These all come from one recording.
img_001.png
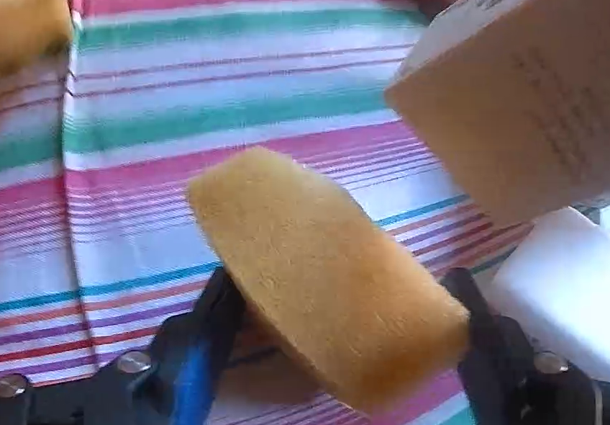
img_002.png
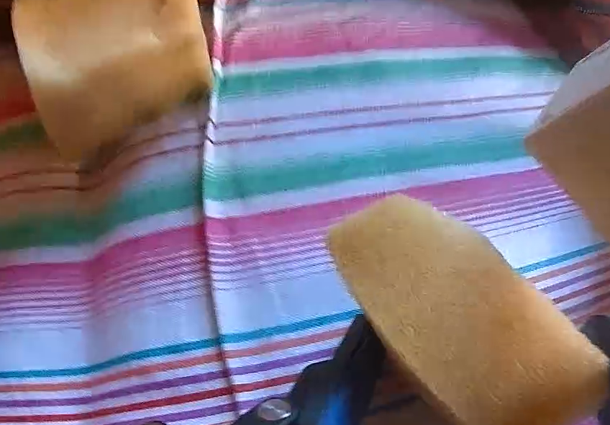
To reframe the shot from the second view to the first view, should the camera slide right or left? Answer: right
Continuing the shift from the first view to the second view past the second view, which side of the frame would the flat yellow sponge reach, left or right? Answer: right
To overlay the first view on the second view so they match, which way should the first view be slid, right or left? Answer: right
